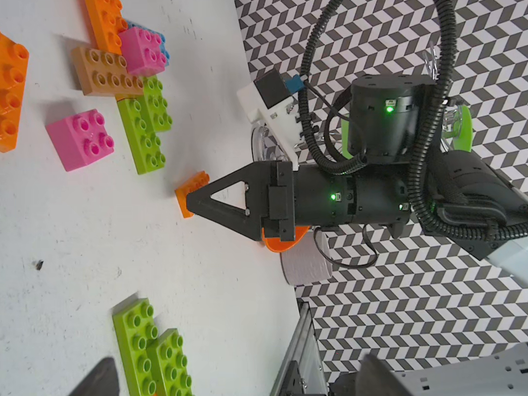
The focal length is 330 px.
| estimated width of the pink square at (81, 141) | 3.6 cm. |
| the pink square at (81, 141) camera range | 22.4 cm. |
